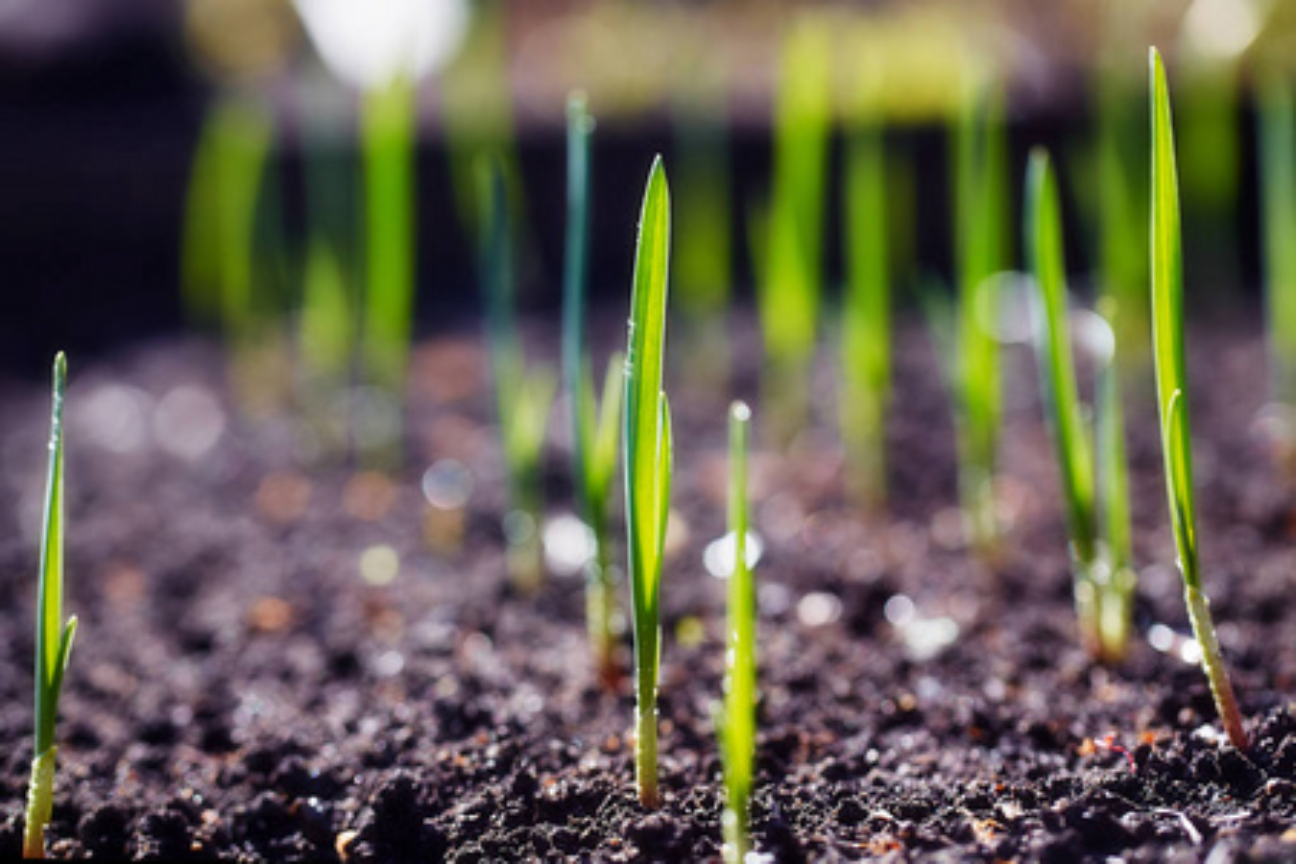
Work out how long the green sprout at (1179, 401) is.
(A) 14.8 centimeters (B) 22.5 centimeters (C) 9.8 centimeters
(C) 9.8 centimeters
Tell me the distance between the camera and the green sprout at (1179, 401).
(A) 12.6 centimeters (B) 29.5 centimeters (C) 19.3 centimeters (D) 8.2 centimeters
(B) 29.5 centimeters
